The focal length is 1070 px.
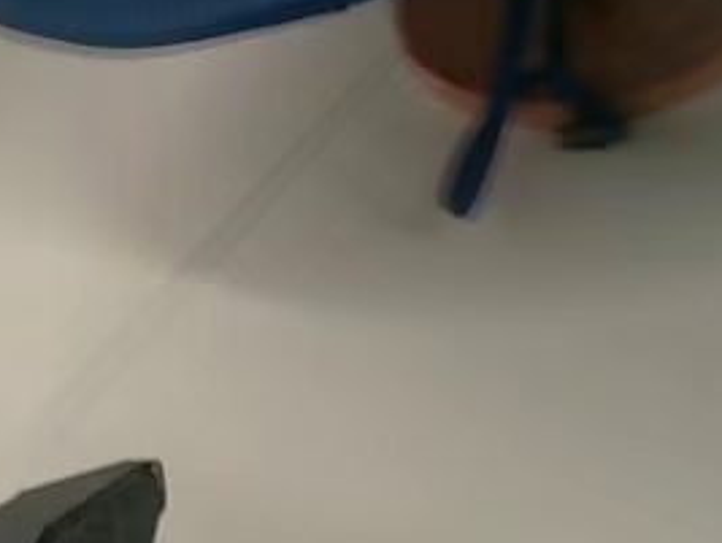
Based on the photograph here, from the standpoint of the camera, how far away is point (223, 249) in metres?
0.364

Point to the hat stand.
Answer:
[609, 22]

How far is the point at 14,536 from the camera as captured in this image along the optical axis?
0.248ft

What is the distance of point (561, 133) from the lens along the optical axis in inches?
13.49

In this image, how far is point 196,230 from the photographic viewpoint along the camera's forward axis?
1.232ft

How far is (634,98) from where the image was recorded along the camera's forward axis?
33.7 centimetres

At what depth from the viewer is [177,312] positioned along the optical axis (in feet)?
1.150
